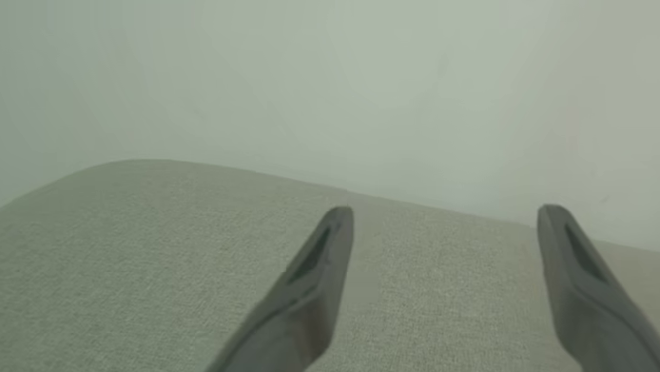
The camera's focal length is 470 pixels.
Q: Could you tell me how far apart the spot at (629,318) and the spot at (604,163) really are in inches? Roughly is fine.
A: I get 23 inches.
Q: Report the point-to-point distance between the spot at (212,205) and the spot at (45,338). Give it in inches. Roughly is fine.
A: Best guess: 7 inches.
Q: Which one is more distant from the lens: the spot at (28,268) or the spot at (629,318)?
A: The spot at (28,268), it's more distant.
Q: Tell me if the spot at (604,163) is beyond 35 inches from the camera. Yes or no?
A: no
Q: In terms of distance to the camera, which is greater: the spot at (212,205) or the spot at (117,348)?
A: the spot at (212,205)
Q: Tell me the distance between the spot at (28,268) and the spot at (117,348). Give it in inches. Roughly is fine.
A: 4 inches or so.
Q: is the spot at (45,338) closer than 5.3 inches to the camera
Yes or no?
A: no
